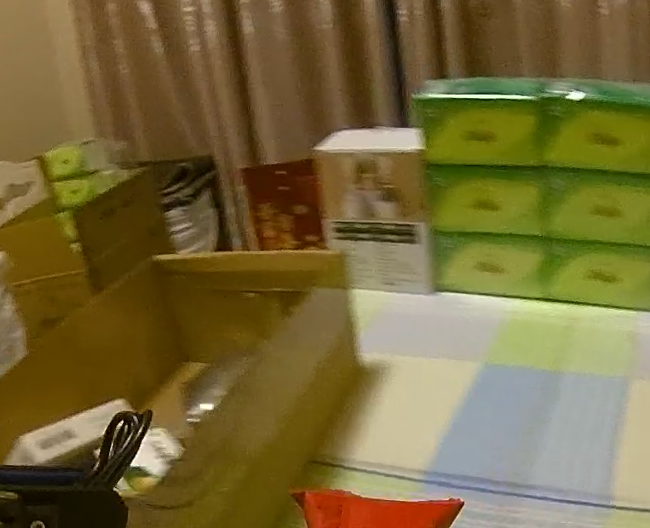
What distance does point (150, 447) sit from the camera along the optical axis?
444mm

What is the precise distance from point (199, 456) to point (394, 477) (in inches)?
7.41

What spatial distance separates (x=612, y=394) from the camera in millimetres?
520

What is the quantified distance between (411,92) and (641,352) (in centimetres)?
116.6

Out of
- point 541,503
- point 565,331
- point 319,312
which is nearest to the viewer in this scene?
point 541,503

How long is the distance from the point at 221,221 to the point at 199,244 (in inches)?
5.09

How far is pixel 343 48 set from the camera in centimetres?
165.1

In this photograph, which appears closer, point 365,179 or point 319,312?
point 319,312

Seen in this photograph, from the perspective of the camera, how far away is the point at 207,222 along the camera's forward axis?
176.0 centimetres

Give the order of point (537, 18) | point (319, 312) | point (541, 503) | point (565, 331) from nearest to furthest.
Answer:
point (541, 503)
point (319, 312)
point (565, 331)
point (537, 18)

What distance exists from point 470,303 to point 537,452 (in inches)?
10.79

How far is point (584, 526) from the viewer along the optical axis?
1.261 feet

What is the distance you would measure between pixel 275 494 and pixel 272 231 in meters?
0.43

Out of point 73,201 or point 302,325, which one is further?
point 73,201

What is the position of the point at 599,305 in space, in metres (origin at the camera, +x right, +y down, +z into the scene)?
(0.309, 0.037, 0.673)

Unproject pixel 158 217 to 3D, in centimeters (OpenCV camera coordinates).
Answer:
(-41.6, -12.7, 156.3)

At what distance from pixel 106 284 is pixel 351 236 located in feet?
2.48

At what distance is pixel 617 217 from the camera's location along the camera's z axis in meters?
0.63

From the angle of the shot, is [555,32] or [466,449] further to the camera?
[555,32]

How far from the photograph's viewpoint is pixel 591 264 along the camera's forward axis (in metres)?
0.66

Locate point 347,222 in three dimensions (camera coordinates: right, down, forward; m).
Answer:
(0.026, -0.051, 0.771)

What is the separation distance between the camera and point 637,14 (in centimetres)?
131.0

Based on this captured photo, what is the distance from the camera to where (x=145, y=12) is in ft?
5.97
